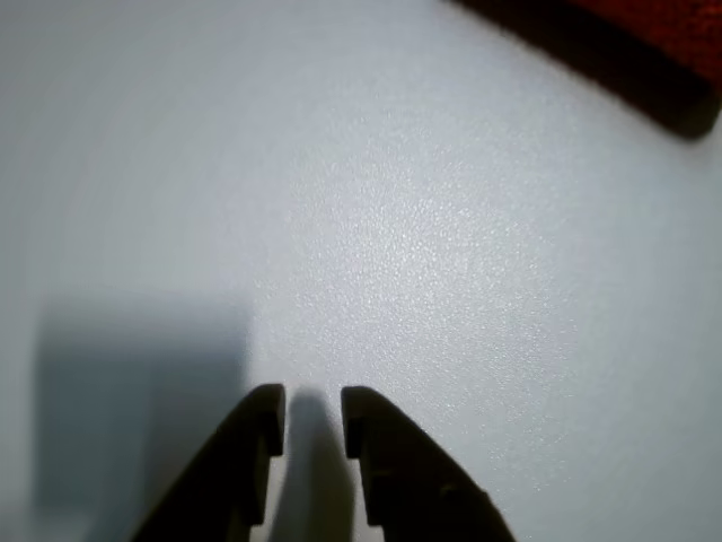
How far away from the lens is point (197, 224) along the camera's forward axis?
99 mm

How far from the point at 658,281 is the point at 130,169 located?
0.137 m

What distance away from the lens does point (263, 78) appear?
0.102m

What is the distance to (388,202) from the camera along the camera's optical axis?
10.0 centimetres

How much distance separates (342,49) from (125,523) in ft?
0.429

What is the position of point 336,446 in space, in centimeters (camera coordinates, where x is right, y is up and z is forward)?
(0.2, -3.7, 9.7)

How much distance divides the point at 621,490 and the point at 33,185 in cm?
16.4

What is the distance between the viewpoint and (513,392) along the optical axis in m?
0.097

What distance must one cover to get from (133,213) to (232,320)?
0.120 feet

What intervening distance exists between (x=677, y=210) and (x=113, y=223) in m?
0.145

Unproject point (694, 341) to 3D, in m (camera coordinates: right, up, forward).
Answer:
(0.093, -0.011, 0.099)

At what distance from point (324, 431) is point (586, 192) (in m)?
0.091

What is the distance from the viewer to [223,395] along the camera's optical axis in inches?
3.81

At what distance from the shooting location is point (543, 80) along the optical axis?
0.104 meters

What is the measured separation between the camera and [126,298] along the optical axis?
0.097 metres

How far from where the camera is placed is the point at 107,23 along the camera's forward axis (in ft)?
0.334

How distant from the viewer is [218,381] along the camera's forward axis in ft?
0.317

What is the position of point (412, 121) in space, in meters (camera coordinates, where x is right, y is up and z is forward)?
(0.022, 0.046, 0.102)
